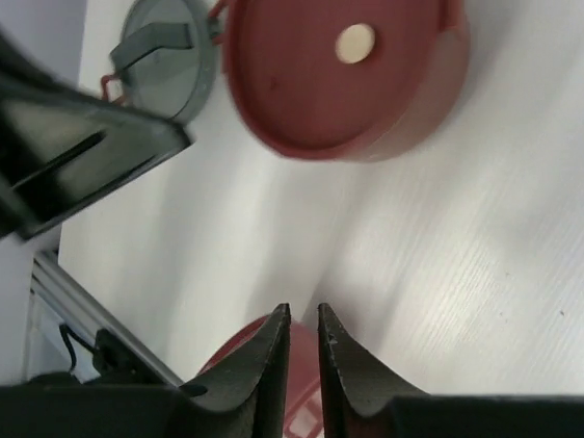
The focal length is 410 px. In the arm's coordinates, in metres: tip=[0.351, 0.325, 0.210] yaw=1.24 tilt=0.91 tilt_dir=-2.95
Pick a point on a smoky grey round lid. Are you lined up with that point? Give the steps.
Smoky grey round lid: pixel (164, 56)
Where the gripper would land, going straight down: (440, 254)
Error right in the image ≈ -0.283 m
Error up in the image ≈ 0.188 m
Image right, in the arm's axes = (cos(yaw), sin(yaw)) = (cos(1.24), sin(1.24)) = (0.325, 0.946)
Image up, in the arm's axes = (-sin(yaw), cos(yaw)) = (-0.946, 0.325)
Move = error right × image right + error up × image up = -0.283 × (0.325, 0.946) + 0.188 × (-0.946, 0.325) = (-0.270, -0.207) m
New position = tip + move = (0.351, 0.325) + (-0.270, -0.207) = (0.081, 0.118) m
Length of the move = √((-0.270)² + (-0.207)²) = 0.340 m
Lined up (within 0.02 m)? 0.340 ≥ 0.02, so no
